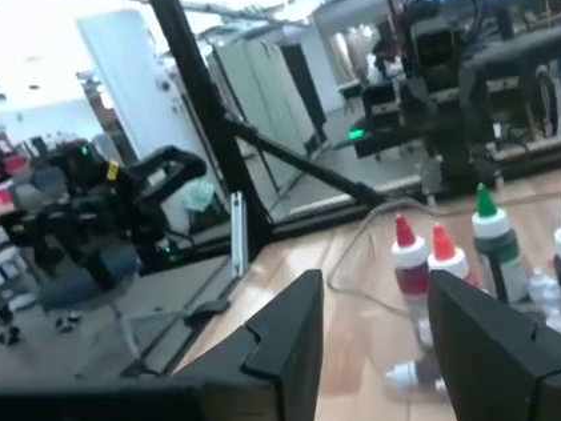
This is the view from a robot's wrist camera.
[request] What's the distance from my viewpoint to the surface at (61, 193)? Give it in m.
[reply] Depth: 0.779 m.
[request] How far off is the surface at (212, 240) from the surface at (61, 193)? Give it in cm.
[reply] Somewhere around 26.8 cm.
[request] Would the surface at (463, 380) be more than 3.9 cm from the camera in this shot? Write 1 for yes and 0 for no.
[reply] 1
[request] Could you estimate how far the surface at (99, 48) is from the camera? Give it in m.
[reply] 3.842 m.
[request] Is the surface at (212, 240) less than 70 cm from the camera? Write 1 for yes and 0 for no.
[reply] 0
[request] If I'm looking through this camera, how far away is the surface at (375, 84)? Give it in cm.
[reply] Depth: 51.2 cm.
